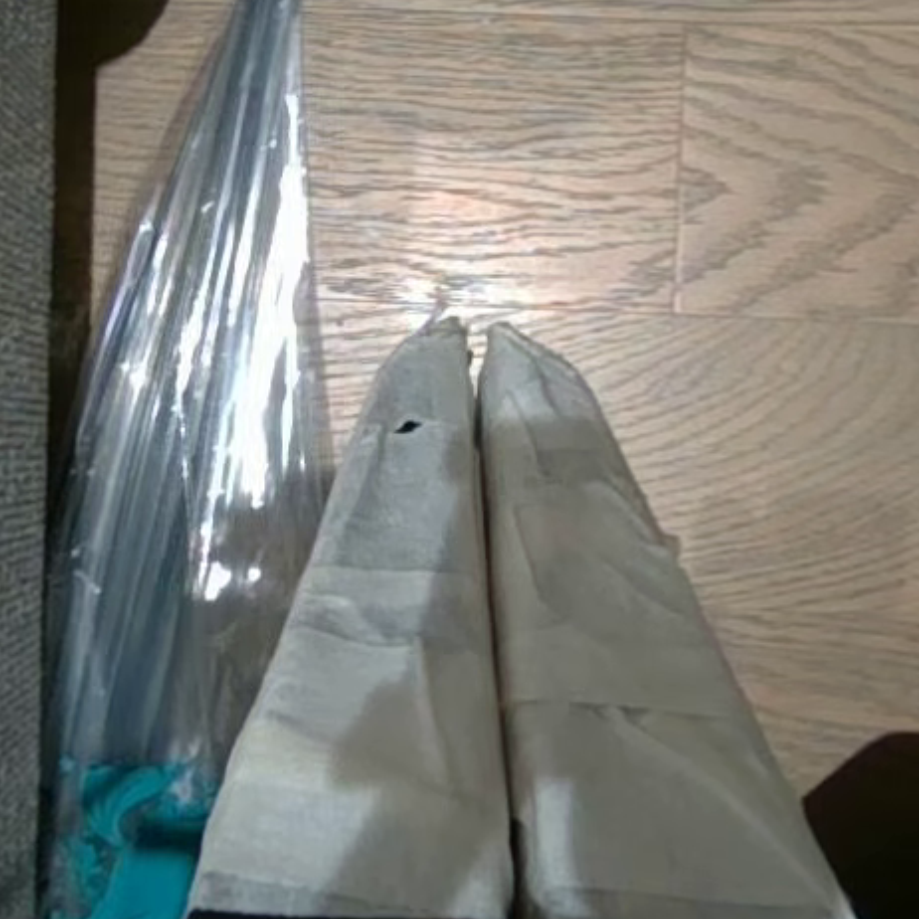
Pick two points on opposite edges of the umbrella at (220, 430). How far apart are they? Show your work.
Real span: about 10.4 cm
Edge pixels: (80, 405), (319, 449)
Span in pixels = sqrt((319 - 80)^2 + (449 - 405)^2) = 243 px
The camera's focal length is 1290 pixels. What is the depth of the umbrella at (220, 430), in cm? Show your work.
Depth = focal length * real span / span in pixels = 1290 * 10.4 / 243 = 55.2 cm
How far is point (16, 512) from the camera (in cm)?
42.6
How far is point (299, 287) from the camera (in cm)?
56.2
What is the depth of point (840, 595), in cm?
58.1
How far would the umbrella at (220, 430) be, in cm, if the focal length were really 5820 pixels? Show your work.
Depth = focal length * real span / span in pixels = 5820 * 10.4 / 243 = 249.1 cm
